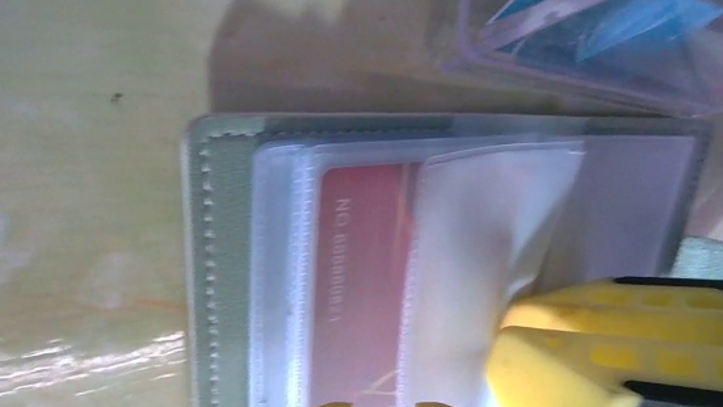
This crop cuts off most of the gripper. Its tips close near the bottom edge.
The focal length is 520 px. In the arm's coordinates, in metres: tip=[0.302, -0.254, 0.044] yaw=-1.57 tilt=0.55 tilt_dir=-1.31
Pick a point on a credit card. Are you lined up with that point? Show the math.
Credit card: at (358, 288)
Spot straight below the gripper: (335, 340)
Gap right in the image: about 0.005 m
Gap up in the image: about 0.012 m
Image right, in the arm's axes = (cos(yaw), sin(yaw)) = (cos(-1.57), sin(-1.57)) = (0.001, -1.000)
Image up, in the arm's axes = (-sin(yaw), cos(yaw)) = (1.000, 0.001)
Move = gap right * image right + gap up * image up = 0.005 * (0.001, -1.000) + 0.012 * (1.000, 0.001) = (0.012, -0.005) m
Goal = tip + move = (0.302, -0.254) + (0.012, -0.005) = (0.314, -0.259) m
Distance to move = sqrt(0.012^2 + (-0.005)^2) = 0.013 m
Lined up (within 0.02 m)? 0.013 < 0.02, so yes
